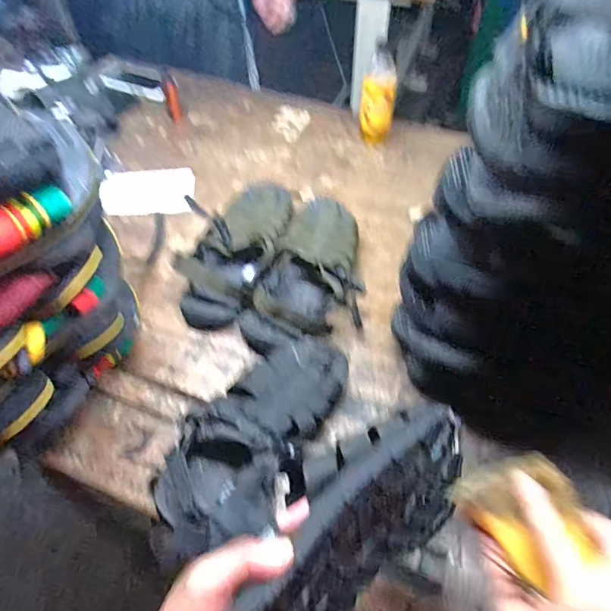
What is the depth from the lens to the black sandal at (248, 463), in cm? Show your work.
Edge pixels: (285, 345), (174, 572)
True size across the view ≈ 28.9 cm
Apparent size = √((285 - 174)² + (572 - 345)²) = 253 px
Focal length ≈ 470 px
Depth = focal length · true size / apparent size = 470 · 28.9 / 253 = 53.7 cm
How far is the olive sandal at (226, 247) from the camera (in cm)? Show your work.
Edge pixels: (267, 182), (191, 327)
True size across the view ≈ 24.9 cm
Apparent size = √((267 - 191)² + (327 - 182)²) = 164 px
Depth = focal length · true size / apparent size = 470 · 24.9 / 164 = 71.4 cm
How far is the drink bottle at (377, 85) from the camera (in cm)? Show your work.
Edge pixels: (385, 39), (372, 145)
True size across the view ≈ 20.0 cm
Apparent size = √((385 - 372)² + (145 - 39)²) = 107 px
Depth = focal length · true size / apparent size = 470 · 20.0 / 107 = 87.9 cm
